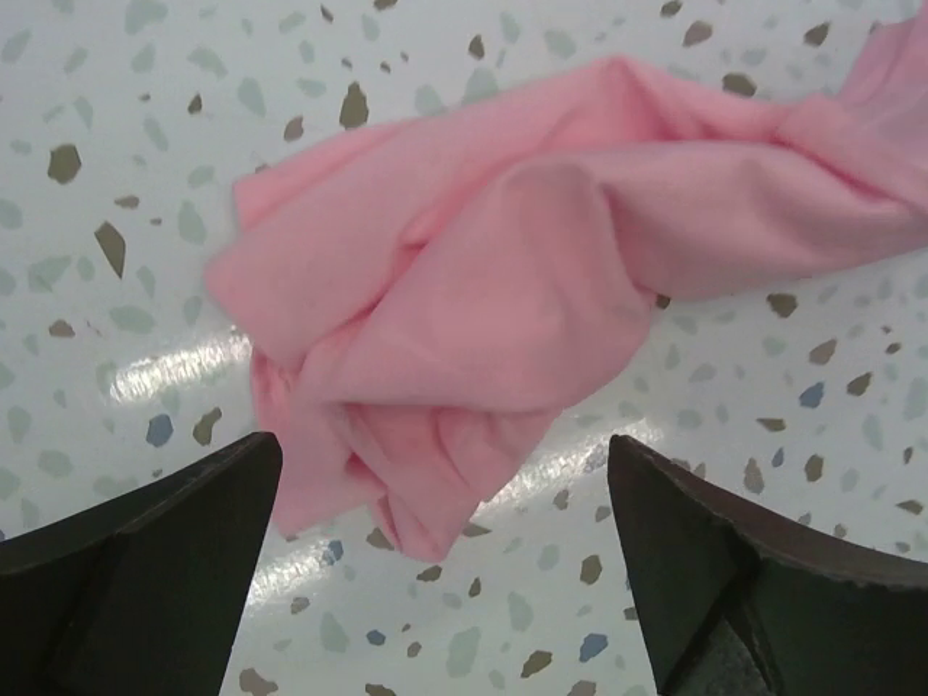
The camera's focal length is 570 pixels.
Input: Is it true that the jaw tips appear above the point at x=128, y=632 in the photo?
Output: Yes.
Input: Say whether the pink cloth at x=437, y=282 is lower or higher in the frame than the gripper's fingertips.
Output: In the frame, the pink cloth at x=437, y=282 appears higher than the gripper's fingertips.
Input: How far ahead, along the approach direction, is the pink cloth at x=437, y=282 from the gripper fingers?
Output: The pink cloth at x=437, y=282 is 4 inches ahead.
